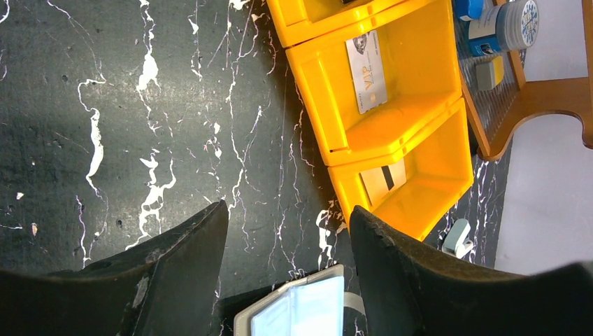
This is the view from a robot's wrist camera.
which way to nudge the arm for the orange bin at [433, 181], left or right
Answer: I'd say right.
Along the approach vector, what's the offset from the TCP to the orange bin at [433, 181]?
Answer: Roughly 17.2 centimetres.
